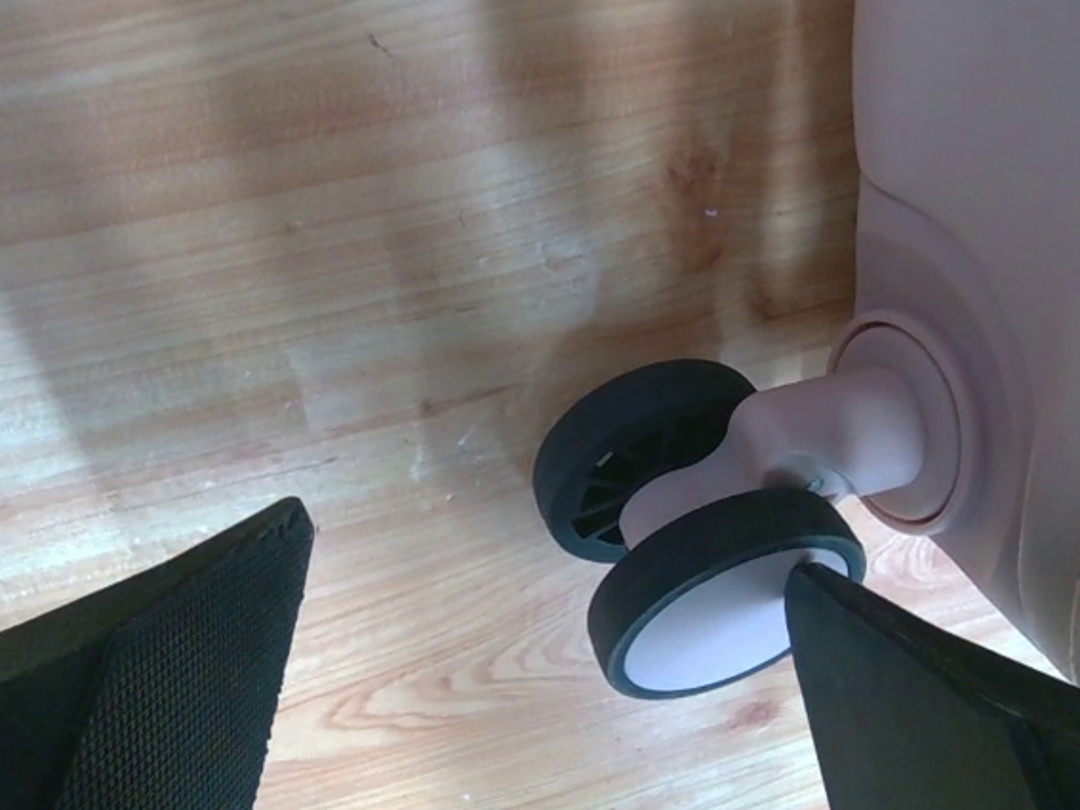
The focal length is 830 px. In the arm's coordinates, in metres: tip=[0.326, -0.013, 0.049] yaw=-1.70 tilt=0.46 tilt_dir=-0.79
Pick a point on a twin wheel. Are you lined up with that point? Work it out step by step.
Twin wheel: pixel (701, 589)
Spot straight below the gripper: (496, 459)
Gap right in the image ~ 0.023 m
Gap up in the image ~ 0.002 m
Image right, in the arm's axes = (cos(yaw), sin(yaw)) = (cos(-1.70), sin(-1.70)) = (-0.129, -0.992)
Image up, in the arm's axes = (-sin(yaw), cos(yaw)) = (0.992, -0.129)
Move = gap right * image right + gap up * image up = 0.023 * (-0.129, -0.992) + 0.002 * (0.992, -0.129) = (-0.001, -0.023) m
New position = tip + move = (0.326, -0.013) + (-0.001, -0.023) = (0.325, -0.036) m
Distance to move = sqrt((-0.001)**2 + (-0.023)**2) = 0.023 m
Lined up (within 0.02 m)? 0.023 >= 0.02, so no
